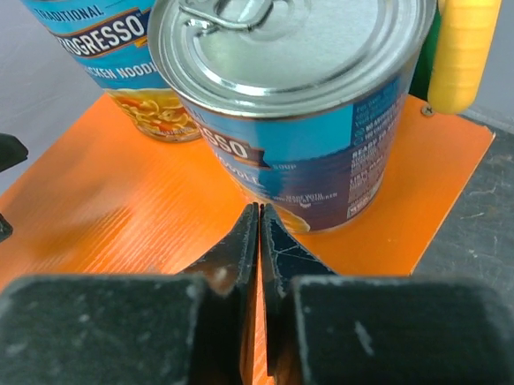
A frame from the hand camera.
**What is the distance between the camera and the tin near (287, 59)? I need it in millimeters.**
95mm

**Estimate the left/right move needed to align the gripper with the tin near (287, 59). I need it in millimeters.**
right: 9mm

